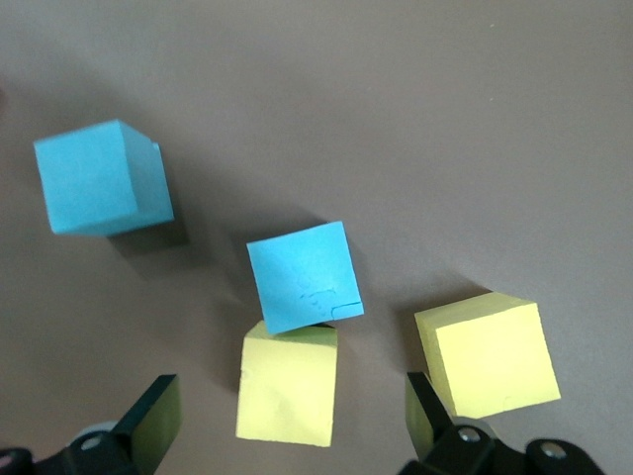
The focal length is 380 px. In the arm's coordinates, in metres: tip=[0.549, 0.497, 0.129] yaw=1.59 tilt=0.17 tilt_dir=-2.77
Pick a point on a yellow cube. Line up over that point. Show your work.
Yellow cube: at (288, 384)
Going straight down, the gripper lands at: (307, 340)
Error right in the image ≈ -0.012 m
Error up in the image ≈ -0.027 m
Image right, in the arm's axes = (cos(yaw), sin(yaw)) = (cos(1.59), sin(1.59)) = (-0.019, 1.000)
Image up, in the arm's axes = (-sin(yaw), cos(yaw)) = (-1.000, -0.019)
Move = error right * image right + error up * image up = -0.012 * (-0.019, 1.000) + (-0.027) * (-1.000, -0.019) = (0.027, -0.011) m
New position = tip + move = (0.549, 0.497) + (0.027, -0.011) = (0.576, 0.486) m
Distance to move = sqrt(0.027^2 + (-0.011)^2) = 0.029 m
Lined up to begin with (within 0.02 m)? 0.029 >= 0.02, so no
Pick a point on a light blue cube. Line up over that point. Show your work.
Light blue cube: at (302, 275)
Going straight down, the gripper lands at: (307, 340)
Error right in the image ≈ -0.002 m
Error up in the image ≈ 0.040 m
Image right, in the arm's axes = (cos(yaw), sin(yaw)) = (cos(1.59), sin(1.59)) = (-0.019, 1.000)
Image up, in the arm's axes = (-sin(yaw), cos(yaw)) = (-1.000, -0.019)
Move = error right * image right + error up * image up = -0.002 * (-0.019, 1.000) + 0.040 * (-1.000, -0.019) = (-0.040, -0.003) m
New position = tip + move = (0.549, 0.497) + (-0.040, -0.003) = (0.509, 0.494) m
Distance to move = sqrt((-0.040)^2 + (-0.003)^2) = 0.040 m
Lined up to begin with (within 0.02 m)? 0.040 >= 0.02, so no
